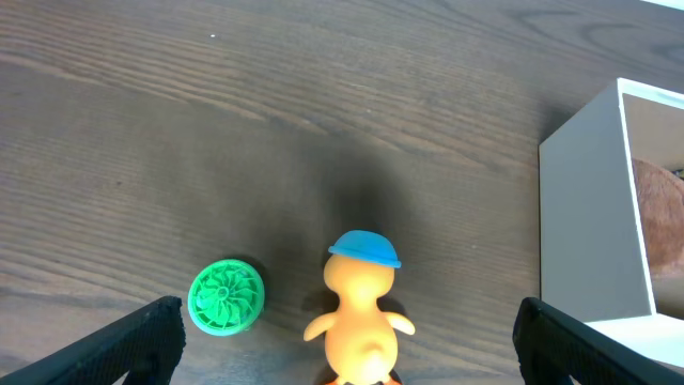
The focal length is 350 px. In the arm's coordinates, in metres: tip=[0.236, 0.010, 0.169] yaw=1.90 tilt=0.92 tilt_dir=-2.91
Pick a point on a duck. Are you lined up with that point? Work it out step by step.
Duck: at (361, 345)
Where the gripper would land if it went straight down: (309, 345)
Offset right in the picture: about 0.030 m
Offset up in the picture: about -0.002 m
Picture right, in the arm's axes = (cos(yaw), sin(yaw)) = (cos(1.90), sin(1.90)) = (-0.323, 0.946)
Picture up, in the arm's axes = (-sin(yaw), cos(yaw)) = (-0.946, -0.323)
Move = offset right * picture right + offset up * picture up = 0.030 * (-0.323, 0.946) + (-0.002) * (-0.946, -0.323) = (-0.008, 0.029) m
New position = tip + move = (0.236, 0.010) + (-0.008, 0.029) = (0.228, 0.039) m
Distance to move = sqrt((-0.008)^2 + 0.029^2) = 0.030 m
Lined up (within 0.02 m)? 0.030 >= 0.02, so no
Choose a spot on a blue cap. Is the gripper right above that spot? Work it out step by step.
Blue cap: at (361, 245)
Where the gripper would land if it went straight down: (309, 345)
Offset right in the picture: about 0.031 m
Offset up in the picture: about 0.064 m
Picture right, in the arm's axes = (cos(yaw), sin(yaw)) = (cos(1.90), sin(1.90)) = (-0.323, 0.946)
Picture up, in the arm's axes = (-sin(yaw), cos(yaw)) = (-0.946, -0.323)
Move = offset right * picture right + offset up * picture up = 0.031 * (-0.323, 0.946) + 0.064 * (-0.946, -0.323) = (-0.071, 0.009) m
New position = tip + move = (0.236, 0.010) + (-0.071, 0.009) = (0.165, 0.019) m
Distance to move = sqrt((-0.071)^2 + 0.009^2) = 0.072 m
Lined up (within 0.02 m)? 0.072 >= 0.02, so no
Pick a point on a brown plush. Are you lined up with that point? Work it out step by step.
Brown plush: at (658, 185)
Where the gripper would land if it went straight down: (309, 345)
Offset right in the picture: about 0.242 m
Offset up in the picture: about 0.105 m
Picture right, in the arm's axes = (cos(yaw), sin(yaw)) = (cos(1.90), sin(1.90)) = (-0.323, 0.946)
Picture up, in the arm's axes = (-sin(yaw), cos(yaw)) = (-0.946, -0.323)
Move = offset right * picture right + offset up * picture up = 0.242 * (-0.323, 0.946) + 0.105 * (-0.946, -0.323) = (-0.177, 0.195) m
New position = tip + move = (0.236, 0.010) + (-0.177, 0.195) = (0.059, 0.205) m
Distance to move = sqrt((-0.177)^2 + 0.195^2) = 0.263 m
Lined up (within 0.02 m)? 0.263 >= 0.02, so no
